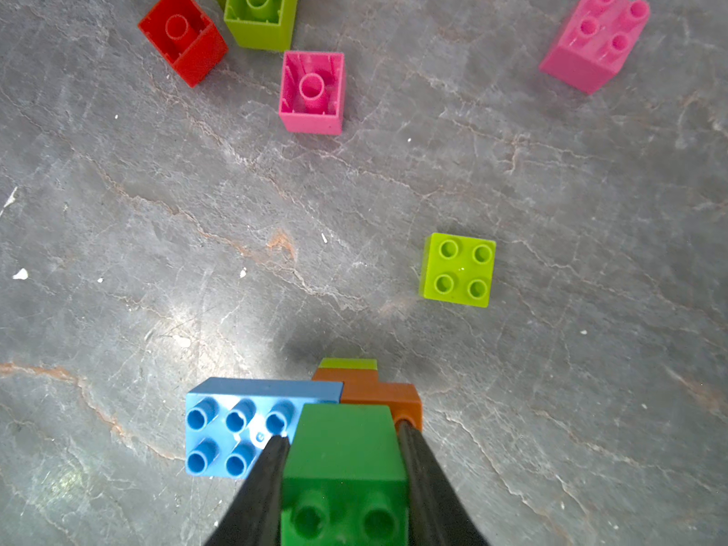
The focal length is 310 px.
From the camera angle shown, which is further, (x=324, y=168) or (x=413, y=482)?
(x=324, y=168)

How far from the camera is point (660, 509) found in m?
0.175

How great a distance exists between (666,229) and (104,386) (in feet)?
1.100

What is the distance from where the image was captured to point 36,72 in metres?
0.182

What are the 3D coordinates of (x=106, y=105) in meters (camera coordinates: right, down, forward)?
(-0.164, -0.099, 0.181)

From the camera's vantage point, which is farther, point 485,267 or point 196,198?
point 196,198

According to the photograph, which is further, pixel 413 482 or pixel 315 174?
pixel 315 174

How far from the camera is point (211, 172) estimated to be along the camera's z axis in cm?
17.9

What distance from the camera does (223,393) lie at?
0.391 feet

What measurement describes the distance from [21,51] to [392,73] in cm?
24.2

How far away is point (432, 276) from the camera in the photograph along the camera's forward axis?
0.158 m

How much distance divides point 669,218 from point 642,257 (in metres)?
0.024

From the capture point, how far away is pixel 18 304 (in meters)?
0.180

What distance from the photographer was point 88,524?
7.00 inches

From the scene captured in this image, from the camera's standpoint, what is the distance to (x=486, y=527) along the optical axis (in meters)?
0.175

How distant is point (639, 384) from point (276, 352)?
0.652 ft

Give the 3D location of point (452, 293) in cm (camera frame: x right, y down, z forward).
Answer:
(4.4, 1.0, 15.8)

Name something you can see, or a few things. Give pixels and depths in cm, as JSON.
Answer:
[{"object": "blue oblong brick", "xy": [235, 426], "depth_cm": 11.7}, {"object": "lime square brick", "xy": [457, 269], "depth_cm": 15.8}, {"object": "green lego brick", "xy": [344, 454], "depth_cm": 8.4}, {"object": "orange brick", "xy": [380, 392], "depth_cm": 12.9}]
